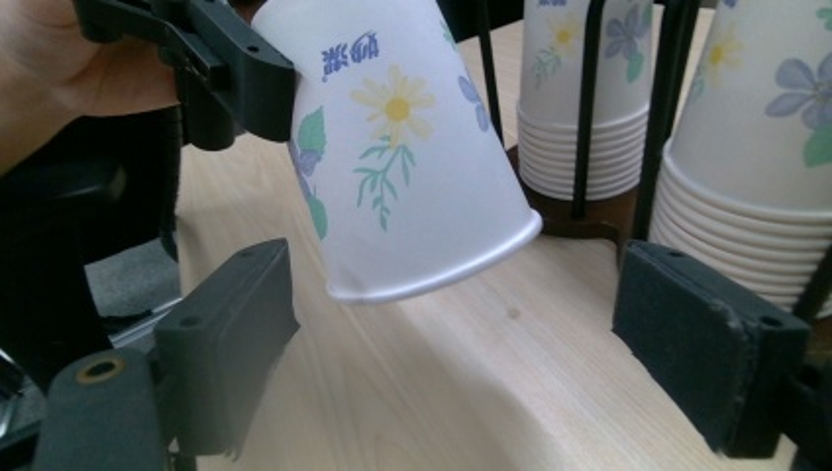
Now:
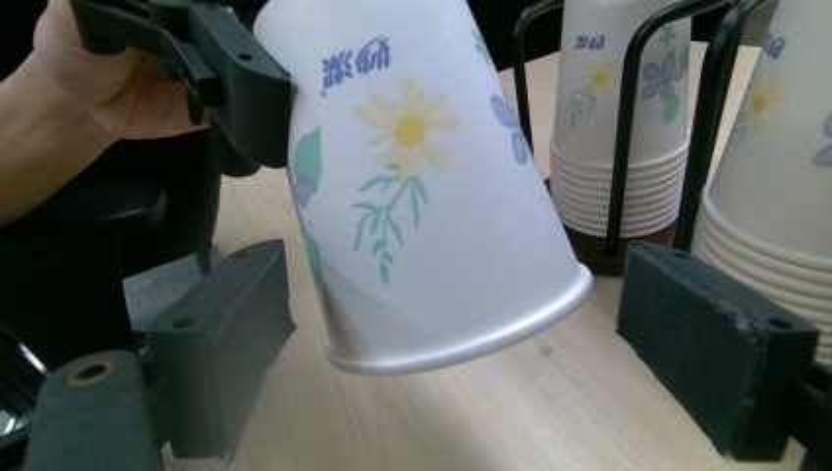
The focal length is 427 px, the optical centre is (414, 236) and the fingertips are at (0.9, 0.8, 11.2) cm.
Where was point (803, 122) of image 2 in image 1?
[757, 72]
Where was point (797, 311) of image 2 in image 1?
[750, 263]
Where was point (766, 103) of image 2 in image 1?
[722, 54]
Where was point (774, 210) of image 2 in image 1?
[729, 163]
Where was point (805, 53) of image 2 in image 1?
[760, 1]
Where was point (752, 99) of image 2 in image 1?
[709, 51]
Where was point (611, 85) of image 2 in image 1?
[574, 43]
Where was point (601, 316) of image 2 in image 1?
[569, 279]
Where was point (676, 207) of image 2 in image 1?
[639, 168]
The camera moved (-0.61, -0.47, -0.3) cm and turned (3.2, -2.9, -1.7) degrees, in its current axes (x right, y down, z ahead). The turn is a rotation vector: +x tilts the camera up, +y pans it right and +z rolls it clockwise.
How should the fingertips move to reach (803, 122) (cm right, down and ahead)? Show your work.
In image 1: (757, 72)
Lens distortion: small
Without the rotation = (757, 72) rotated by (-3.2, 2.9, 1.7) degrees = (791, 103)
Parallax in y = 103 - 122 = -19 px
Pixels from centre = 103 - 236 = -133 px
Depth = (focal length · move down - pixels from centre · move ahead) / parallax = (427 · (-0.47) - (-133) · (-0.3)) / (-19) = (-200.69 - 39.9) / (-19) = -240.59 / (-19) = 12.7 cm
Right of the camera = (x - centre x) · depth / focal length = (803 - 414) · 12.7 / 427 = 11.6 cm
Down from the camera = (y - centre y) · depth / focal length = (122 - 236) · 12.7 / 427 = -3.4 cm
Offset = (right, down, depth) - fingertips = (11.6, -3.4, 12.7) - (0.9, 0.8, 11.2) = (10.7, -4.2, 1.5) cm
Between the fingers? no
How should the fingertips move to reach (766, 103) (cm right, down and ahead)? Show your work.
In image 1: (722, 54)
Lens distortion: small
Without the rotation = (722, 54) rotated by (-3.2, 2.9, 1.7) degrees = (754, 85)
Parallax in y = 85 - 103 = -18 px
Pixels from centre = 85 - 236 = -151 px
Depth = (focal length · move down - pixels from centre · move ahead) / parallax = (427 · (-0.47) - (-151) · (-0.3)) / (-18) = (-200.69 - 45.3) / (-18) = -245.99 / (-18) = 13.7 cm
Right of the camera = (x - centre x) · depth / focal length = (766 - 414) · 13.7 / 427 = 11.3 cm
Down from the camera = (y - centre y) · depth / focal length = (103 - 236) · 13.7 / 427 = -4.3 cm
Offset = (right, down, depth) - fingertips = (11.3, -4.3, 13.7) - (0.9, 0.8, 11.2) = (10.4, -5.1, 2.5) cm
Between the fingers? no
